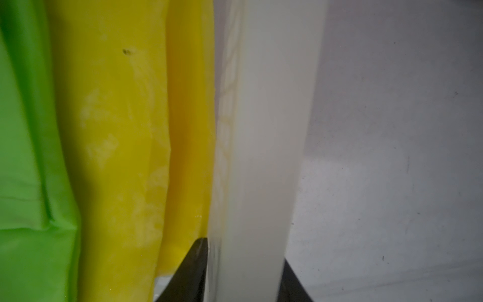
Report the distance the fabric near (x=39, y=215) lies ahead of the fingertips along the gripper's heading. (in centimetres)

1.2 centimetres

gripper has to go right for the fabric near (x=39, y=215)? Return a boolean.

False

